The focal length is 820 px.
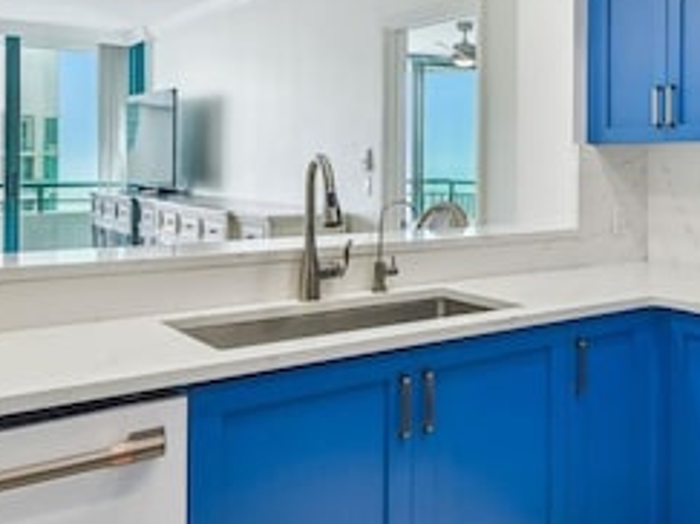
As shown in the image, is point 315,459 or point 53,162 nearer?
point 315,459

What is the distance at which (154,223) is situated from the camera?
6966 mm

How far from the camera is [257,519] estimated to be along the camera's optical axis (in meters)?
1.82

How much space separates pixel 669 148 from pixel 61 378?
217 centimetres

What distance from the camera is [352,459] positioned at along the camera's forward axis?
190 centimetres

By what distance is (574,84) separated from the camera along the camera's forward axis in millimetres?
2897

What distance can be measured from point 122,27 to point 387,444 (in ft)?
25.6

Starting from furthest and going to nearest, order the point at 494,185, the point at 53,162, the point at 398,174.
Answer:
the point at 53,162, the point at 398,174, the point at 494,185

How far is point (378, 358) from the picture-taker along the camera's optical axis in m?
1.90

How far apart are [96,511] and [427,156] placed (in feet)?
11.7

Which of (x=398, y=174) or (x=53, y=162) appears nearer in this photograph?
(x=398, y=174)

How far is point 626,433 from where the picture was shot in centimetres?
231

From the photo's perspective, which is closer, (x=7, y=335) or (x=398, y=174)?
(x=7, y=335)

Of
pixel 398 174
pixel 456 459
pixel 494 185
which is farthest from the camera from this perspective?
pixel 398 174

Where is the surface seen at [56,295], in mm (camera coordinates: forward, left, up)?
(2157, 628, -57)

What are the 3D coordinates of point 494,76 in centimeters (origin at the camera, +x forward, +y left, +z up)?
(371, -66, 86)

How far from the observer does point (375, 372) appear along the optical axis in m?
1.89

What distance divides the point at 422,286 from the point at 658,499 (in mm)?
944

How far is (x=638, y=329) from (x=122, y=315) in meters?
1.34

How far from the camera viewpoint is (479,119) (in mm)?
3909

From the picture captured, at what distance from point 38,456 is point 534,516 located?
117 cm

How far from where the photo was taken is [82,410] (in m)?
1.65

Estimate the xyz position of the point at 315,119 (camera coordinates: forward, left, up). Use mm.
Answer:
(5594, 191, 948)
